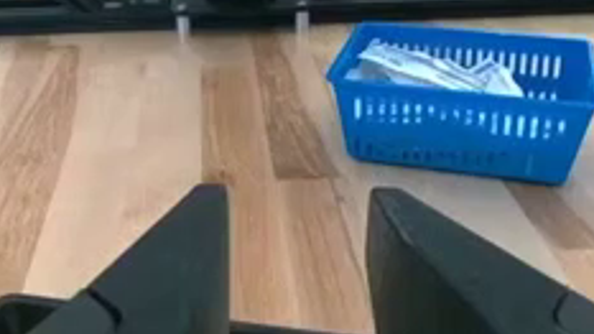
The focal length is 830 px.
Q: How wide does the blue tray measure?
A) 0.138 m B) 0.242 m
A: A
Q: Range to the blue tray?
A) 0.476 m B) 0.271 m
A: A
